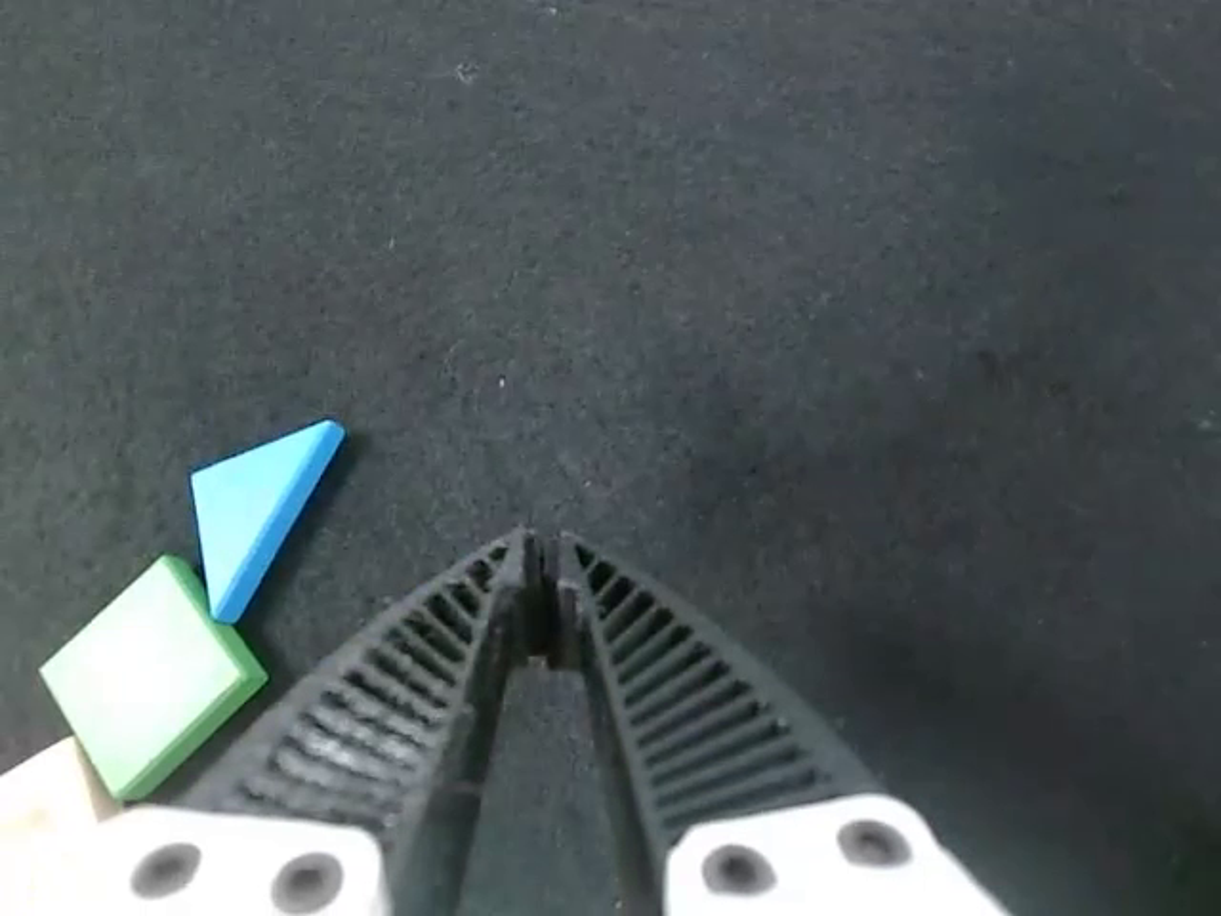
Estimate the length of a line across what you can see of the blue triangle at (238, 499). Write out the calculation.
True span ≈ 2.6 cm
Edges: (192, 472), (291, 529)
Apparent span = √((291 − 192)² + (529 − 472)²) = 114 px
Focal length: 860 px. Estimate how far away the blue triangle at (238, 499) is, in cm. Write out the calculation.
Depth = focal length × true span / apparent span = 860 × 2.6 / 114 = 19.6 cm
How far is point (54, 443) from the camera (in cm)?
21.1
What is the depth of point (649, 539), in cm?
17.4
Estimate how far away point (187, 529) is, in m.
0.197
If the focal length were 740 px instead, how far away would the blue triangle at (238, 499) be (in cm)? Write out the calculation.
Depth = focal length × true span / apparent span = 740 × 2.6 / 114 = 16.9 cm
